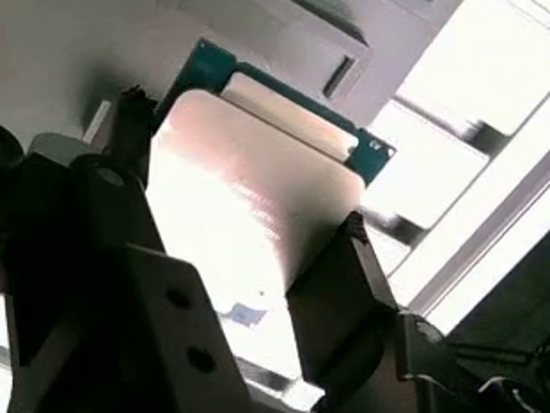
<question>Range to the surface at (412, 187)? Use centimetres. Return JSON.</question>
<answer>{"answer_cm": 23.9}</answer>
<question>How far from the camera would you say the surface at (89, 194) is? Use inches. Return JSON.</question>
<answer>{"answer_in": 4.0}</answer>
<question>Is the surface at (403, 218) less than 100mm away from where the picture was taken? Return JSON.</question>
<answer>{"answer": false}</answer>
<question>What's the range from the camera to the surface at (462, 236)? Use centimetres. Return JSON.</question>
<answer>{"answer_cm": 25.1}</answer>
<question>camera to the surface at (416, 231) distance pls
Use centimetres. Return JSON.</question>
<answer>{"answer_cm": 24.9}</answer>
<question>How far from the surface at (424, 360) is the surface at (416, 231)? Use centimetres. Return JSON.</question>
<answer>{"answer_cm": 13.5}</answer>
